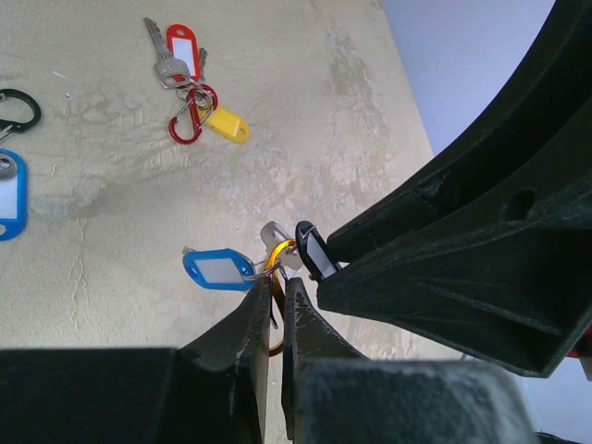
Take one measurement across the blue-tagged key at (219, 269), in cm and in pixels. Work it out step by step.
Real size ≈ 2.0 cm
Edge pixels: (219, 250), (219, 289)
Size in the image = 289 − 250 = 39 px
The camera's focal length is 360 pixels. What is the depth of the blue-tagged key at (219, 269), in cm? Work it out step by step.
Depth = focal length × real size ÷ size in the image = 360 × 2.0 ÷ 39 = 18.5 cm
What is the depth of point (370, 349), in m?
0.371
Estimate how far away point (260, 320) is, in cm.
9.6
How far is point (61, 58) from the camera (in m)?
0.217
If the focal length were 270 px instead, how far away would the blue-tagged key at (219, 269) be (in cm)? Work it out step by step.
Depth = focal length × real size ÷ size in the image = 270 × 2.0 ÷ 39 = 13.8 cm
